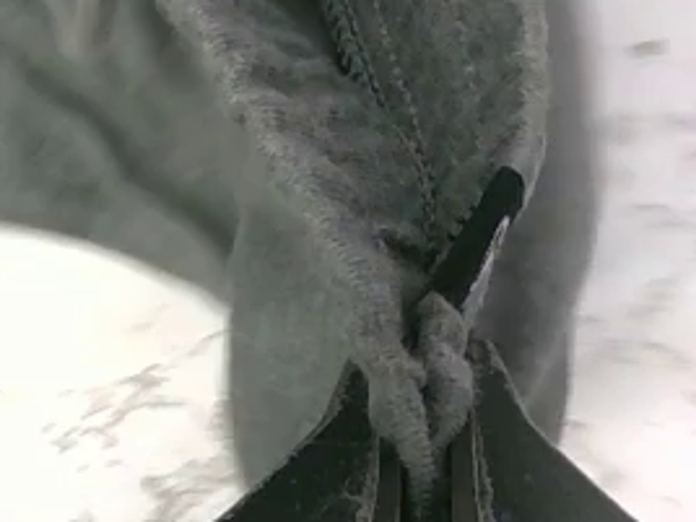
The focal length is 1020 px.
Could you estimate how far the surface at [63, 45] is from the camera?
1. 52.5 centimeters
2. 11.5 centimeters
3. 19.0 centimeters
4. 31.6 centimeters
4
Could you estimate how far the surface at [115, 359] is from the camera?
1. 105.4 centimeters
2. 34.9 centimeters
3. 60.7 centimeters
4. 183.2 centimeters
2
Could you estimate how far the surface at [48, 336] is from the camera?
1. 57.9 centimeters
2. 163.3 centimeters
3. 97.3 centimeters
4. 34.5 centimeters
4
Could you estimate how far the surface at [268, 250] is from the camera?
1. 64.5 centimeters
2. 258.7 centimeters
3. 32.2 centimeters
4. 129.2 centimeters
3
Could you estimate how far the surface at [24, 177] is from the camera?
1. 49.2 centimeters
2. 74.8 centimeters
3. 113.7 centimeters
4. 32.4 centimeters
4
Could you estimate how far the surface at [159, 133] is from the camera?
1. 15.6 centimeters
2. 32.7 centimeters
2
